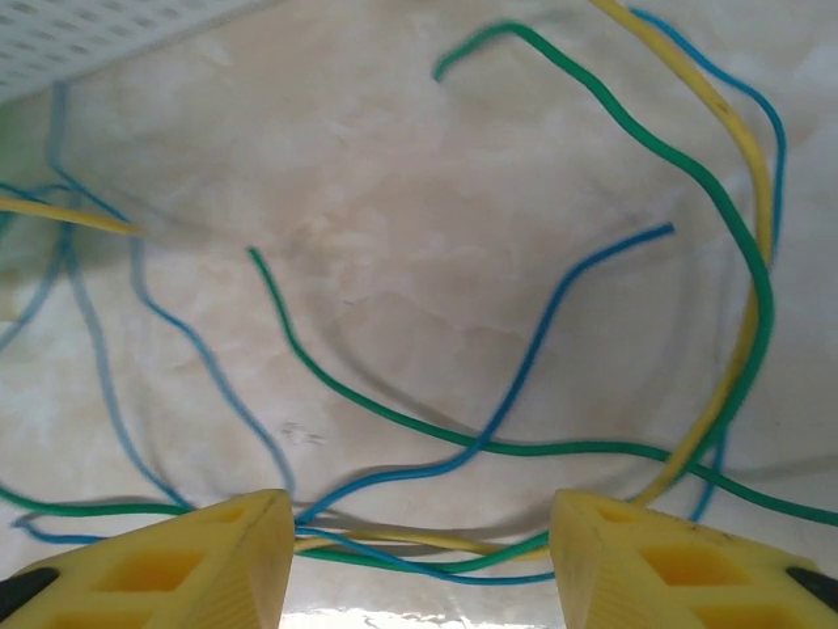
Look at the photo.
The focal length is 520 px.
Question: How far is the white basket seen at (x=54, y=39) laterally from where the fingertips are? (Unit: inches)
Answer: Left: 5.0 in.

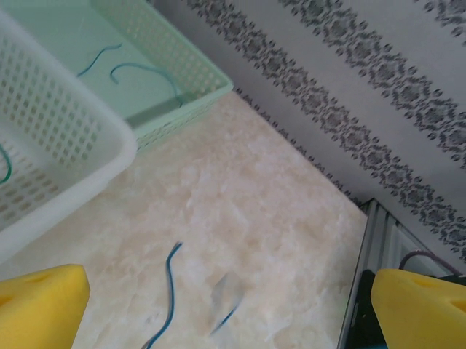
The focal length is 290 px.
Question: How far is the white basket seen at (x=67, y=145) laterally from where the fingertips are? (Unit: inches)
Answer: Left: 6.8 in.

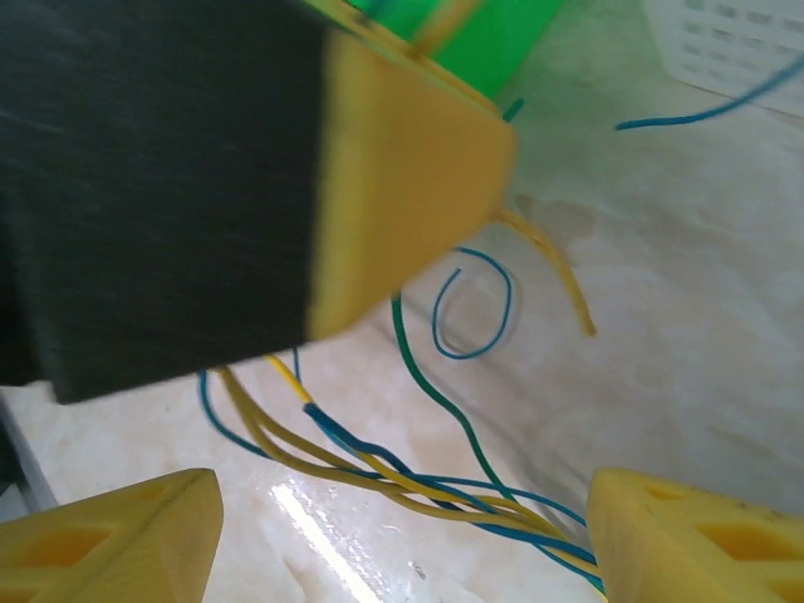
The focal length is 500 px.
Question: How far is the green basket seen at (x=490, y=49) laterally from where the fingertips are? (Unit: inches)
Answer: Right: 1.5 in.

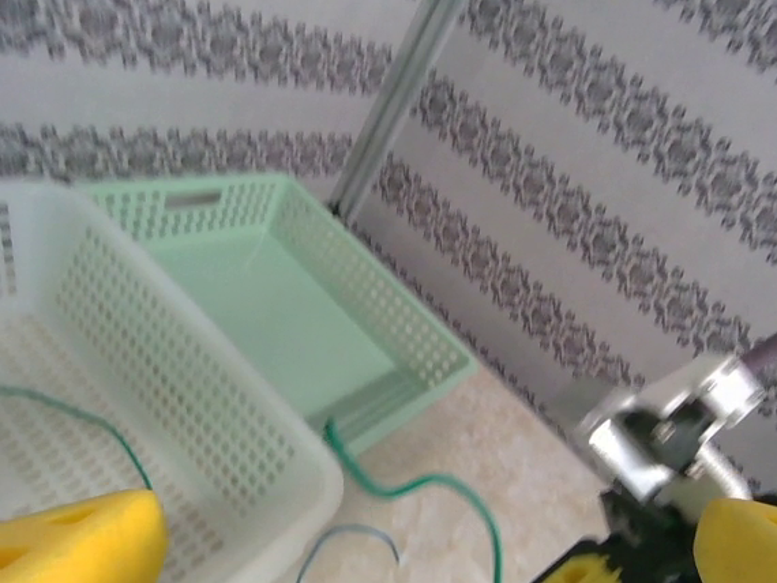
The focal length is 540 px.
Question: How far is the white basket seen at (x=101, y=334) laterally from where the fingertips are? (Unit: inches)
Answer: Left: 10.4 in.

